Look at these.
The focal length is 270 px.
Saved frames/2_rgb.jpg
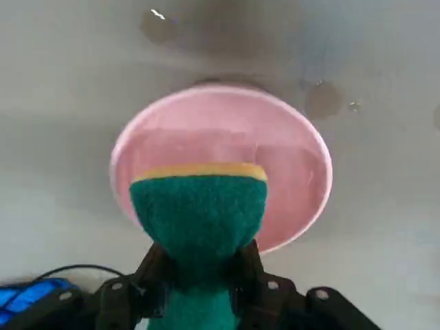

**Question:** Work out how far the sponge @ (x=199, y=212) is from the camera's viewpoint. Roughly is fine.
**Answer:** 5 inches

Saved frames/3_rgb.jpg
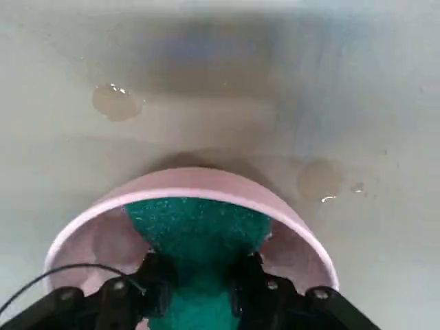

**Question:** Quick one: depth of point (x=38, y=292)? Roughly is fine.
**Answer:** 8 inches

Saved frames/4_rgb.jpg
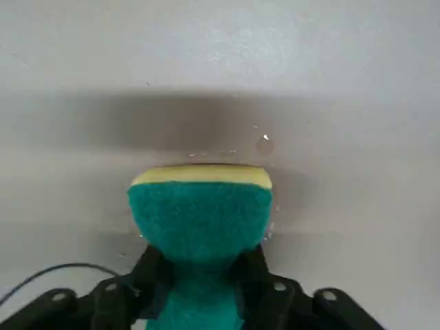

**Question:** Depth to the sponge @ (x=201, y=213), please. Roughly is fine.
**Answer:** 5 inches

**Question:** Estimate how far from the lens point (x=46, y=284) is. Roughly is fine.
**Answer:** 7 inches

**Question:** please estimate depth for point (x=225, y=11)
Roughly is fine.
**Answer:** 5 inches

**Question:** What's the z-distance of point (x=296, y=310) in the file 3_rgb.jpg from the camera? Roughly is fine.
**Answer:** 4 inches

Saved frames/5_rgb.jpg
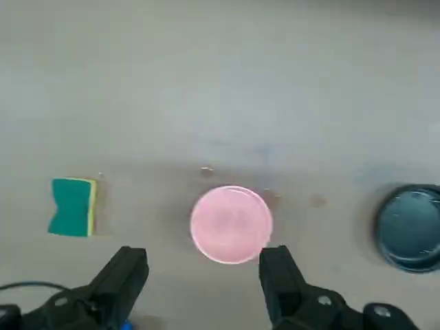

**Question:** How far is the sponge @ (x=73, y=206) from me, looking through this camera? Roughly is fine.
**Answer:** 19 inches

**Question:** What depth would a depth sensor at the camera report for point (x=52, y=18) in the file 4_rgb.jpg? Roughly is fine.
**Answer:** 5 inches

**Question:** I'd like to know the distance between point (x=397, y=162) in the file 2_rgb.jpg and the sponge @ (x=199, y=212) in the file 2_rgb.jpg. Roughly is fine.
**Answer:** 7 inches

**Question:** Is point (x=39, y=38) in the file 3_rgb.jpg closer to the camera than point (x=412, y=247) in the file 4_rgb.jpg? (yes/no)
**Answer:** Yes

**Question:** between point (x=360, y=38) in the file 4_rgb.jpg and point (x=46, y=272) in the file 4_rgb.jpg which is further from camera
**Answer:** Point (x=46, y=272) in the file 4_rgb.jpg

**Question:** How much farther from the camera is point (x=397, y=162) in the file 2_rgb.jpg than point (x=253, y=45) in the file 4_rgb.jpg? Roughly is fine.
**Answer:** 3 inches

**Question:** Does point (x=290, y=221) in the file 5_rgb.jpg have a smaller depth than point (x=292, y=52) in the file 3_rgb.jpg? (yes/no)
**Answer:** No

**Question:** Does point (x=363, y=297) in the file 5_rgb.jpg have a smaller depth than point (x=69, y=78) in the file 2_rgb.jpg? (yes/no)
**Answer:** No

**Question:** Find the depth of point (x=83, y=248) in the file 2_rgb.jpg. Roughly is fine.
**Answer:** 12 inches

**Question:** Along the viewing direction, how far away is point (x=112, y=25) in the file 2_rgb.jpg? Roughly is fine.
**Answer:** 7 inches

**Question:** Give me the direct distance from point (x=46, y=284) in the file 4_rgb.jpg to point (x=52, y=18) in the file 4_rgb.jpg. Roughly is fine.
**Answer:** 6 inches

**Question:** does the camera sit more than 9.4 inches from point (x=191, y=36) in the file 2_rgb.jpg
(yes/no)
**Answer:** No

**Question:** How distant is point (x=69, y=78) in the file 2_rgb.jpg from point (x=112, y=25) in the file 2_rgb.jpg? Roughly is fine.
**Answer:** 2 inches

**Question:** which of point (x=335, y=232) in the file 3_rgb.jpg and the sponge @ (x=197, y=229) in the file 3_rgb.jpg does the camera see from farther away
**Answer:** Point (x=335, y=232) in the file 3_rgb.jpg

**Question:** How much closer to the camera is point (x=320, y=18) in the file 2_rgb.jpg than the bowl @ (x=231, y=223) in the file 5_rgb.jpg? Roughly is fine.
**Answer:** 12 inches

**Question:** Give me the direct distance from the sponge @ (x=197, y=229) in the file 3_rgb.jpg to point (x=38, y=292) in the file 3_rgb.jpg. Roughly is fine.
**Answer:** 7 inches

